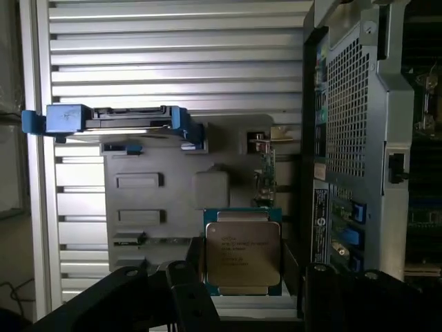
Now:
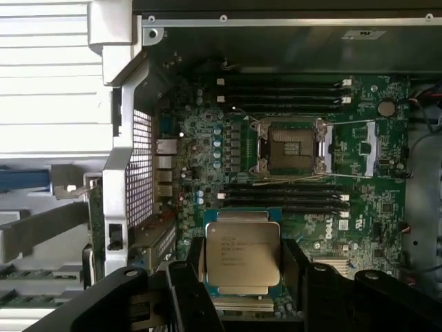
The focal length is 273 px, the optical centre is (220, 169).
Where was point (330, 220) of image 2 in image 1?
out of view
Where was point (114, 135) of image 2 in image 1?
[378, 59]
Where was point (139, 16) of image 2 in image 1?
out of view
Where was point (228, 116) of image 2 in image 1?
hidden
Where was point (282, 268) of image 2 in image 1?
on the gripper
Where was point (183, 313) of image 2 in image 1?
on the gripper
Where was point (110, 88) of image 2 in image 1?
[377, 5]
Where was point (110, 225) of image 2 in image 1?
[391, 155]
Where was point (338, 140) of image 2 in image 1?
out of view
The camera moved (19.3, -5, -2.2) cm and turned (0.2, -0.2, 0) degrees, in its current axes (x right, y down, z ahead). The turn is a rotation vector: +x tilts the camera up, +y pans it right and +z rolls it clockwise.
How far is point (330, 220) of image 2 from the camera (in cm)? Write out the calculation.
Same point in image 1: out of view, so can't triangulate
Estimated depth ≈ 34.4 cm
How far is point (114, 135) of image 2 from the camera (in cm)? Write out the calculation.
Same point in image 1: (378, 59)
Lens distortion: small
With the camera's turn undone = (378, 59) rotated by (-0.2, 0.2, 0) degrees = (379, 60)
Disparity in x = 379 - 114 = 265 px
Pixels from centre = 379 - 220 = 159 px
Depth = (focal length × move right - pixels from centre × move ahead) / disparity = (273 × 19.3 - 159 × (-2.2)) / 265 = (5268.9 - (-349.8)) / 265 = 5618.7 / 265 = 21.2 cm
